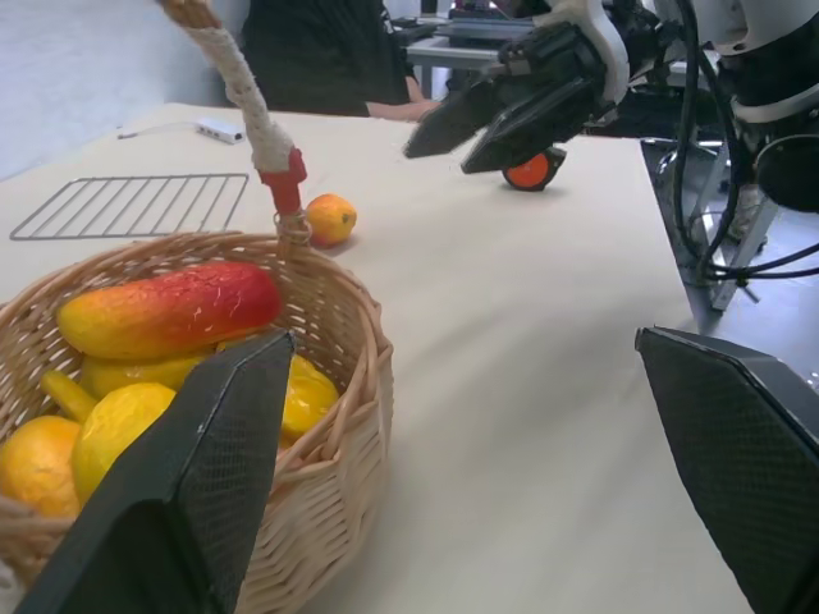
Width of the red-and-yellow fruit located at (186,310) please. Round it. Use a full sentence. A gripper closing on the red-and-yellow fruit located at (186,310) needs an opening of about 0.04 m.
